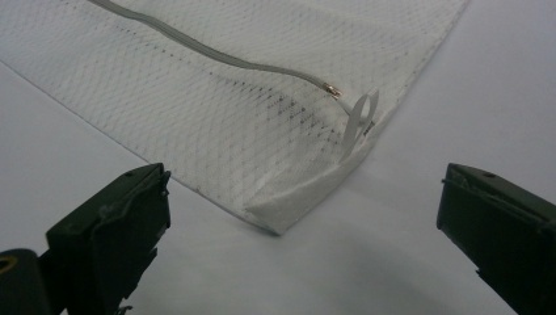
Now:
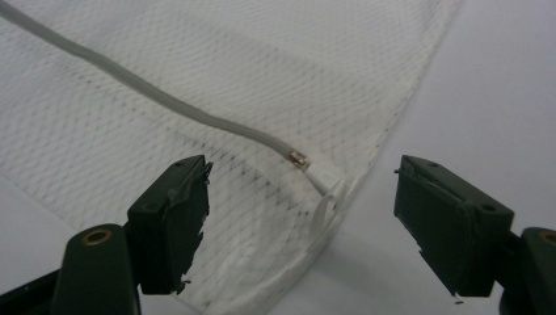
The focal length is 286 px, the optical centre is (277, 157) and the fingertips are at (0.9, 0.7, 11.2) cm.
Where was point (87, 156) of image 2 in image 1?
[140, 95]
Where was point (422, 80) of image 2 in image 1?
[451, 33]
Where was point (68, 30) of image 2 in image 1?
[123, 0]
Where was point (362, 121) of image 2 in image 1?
[391, 64]
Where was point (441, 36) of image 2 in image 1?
out of view
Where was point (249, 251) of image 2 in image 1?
[286, 166]
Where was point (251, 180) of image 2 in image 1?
[288, 106]
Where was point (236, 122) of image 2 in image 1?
[273, 65]
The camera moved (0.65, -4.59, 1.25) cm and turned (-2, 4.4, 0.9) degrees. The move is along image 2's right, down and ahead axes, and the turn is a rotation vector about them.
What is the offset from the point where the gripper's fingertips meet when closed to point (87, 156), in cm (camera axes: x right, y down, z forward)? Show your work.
Same point in image 1: (140, 95)
Lens distortion: small
With the camera's turn undone = (140, 95) rotated by (2, -4.4, -0.9) degrees = (110, 84)
Shift in y = 84 - 156 = -72 px
Pixels from centre = 84 - 157 = -73 px
Depth = (focal length × move down - pixels from centre × move ahead) / shift = (286 × (-4.59) - (-73) × 1.25) / (-72) = (-1312.74 - (-91.25)) / (-72) = -1221.49 / (-72) = 17.0 cm
Right of the camera ≈ -11.5 cm
Down from the camera ≈ 0.0 cm
From the fingertips = (right, down, depth) - fingertips = (-11.5, 0.0, 17.0) - (0.9, 0.7, 11.2) = (-12.4, -0.7, 5.8) cm
If I closed now, would that point be between the fingertips? no
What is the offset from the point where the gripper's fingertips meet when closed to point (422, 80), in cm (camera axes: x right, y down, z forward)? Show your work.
Same point in image 1: (451, 33)
Lens distortion: small
With the camera's turn undone = (451, 33) rotated by (2, -4.4, -0.9) degrees = (423, 24)
Shift in y = 24 - 80 = -56 px
Pixels from centre = 24 - 157 = -133 px
Depth = (focal length × move down - pixels from centre × move ahead) / shift = (286 × (-4.59) - (-133) × 1.25) / (-56) = (-1312.74 - (-166.25)) / (-56) = -1146.49 / (-56) = 20.5 cm
Right of the camera ≈ 10.6 cm
Down from the camera ≈ -5.5 cm
From the fingertips = (right, down, depth) - fingertips = (10.6, -5.5, 20.5) - (0.9, 0.7, 11.2) = (9.7, -6.2, 9.3) cm
If I closed now, would that point be between the fingertips? no
